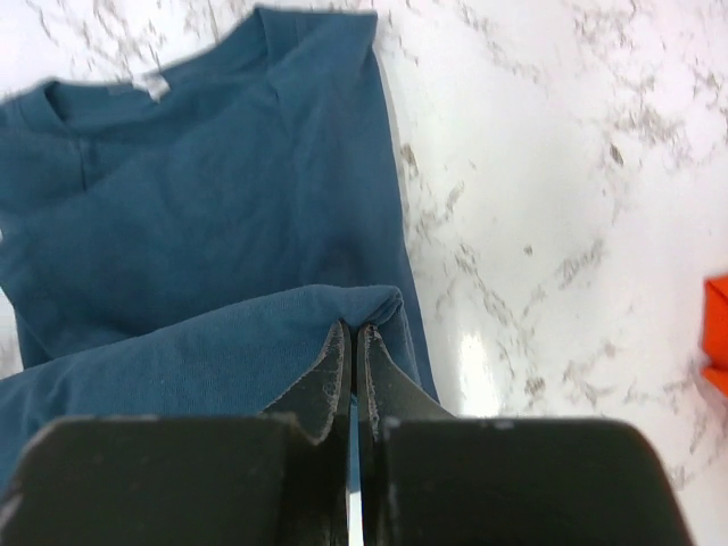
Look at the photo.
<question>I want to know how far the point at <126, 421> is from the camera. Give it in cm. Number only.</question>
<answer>3.4</answer>
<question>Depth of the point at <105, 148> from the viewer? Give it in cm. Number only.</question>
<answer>28.3</answer>
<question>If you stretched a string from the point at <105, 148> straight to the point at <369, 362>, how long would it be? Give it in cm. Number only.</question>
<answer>26.2</answer>
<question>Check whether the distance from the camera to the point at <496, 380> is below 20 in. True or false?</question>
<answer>true</answer>
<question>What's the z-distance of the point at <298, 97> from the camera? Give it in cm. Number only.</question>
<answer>27.2</answer>
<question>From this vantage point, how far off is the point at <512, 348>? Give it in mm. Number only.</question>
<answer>271</answer>
